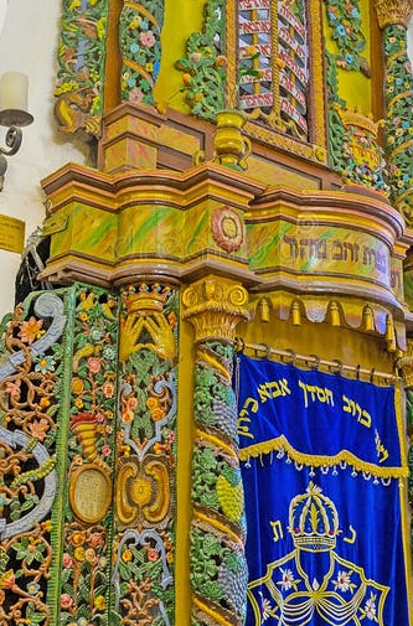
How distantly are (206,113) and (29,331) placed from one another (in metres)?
1.67

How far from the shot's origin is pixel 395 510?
559cm

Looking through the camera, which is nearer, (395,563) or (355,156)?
(395,563)

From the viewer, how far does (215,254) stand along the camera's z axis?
496cm

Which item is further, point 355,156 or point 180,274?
point 355,156

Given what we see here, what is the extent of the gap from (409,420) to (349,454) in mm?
593

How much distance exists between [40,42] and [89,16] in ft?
0.95

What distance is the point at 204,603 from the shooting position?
4623mm

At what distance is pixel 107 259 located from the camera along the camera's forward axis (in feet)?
16.6

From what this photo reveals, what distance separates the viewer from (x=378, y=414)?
18.7 ft

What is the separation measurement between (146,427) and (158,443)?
0.08 metres

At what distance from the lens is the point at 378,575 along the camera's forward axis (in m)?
5.43

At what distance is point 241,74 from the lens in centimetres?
609

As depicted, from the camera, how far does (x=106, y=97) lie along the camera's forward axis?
5.53 meters

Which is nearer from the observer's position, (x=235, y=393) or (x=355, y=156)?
(x=235, y=393)

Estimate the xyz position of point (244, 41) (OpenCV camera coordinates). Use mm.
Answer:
(214, -1524, 6160)

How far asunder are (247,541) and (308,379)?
870mm

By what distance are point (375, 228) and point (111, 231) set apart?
1.32 metres

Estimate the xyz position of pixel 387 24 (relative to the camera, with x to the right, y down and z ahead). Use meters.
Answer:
(1.16, -1.85, 6.98)

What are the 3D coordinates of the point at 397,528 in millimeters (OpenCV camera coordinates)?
(948, 1068, 5569)

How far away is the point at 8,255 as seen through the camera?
16.6 ft
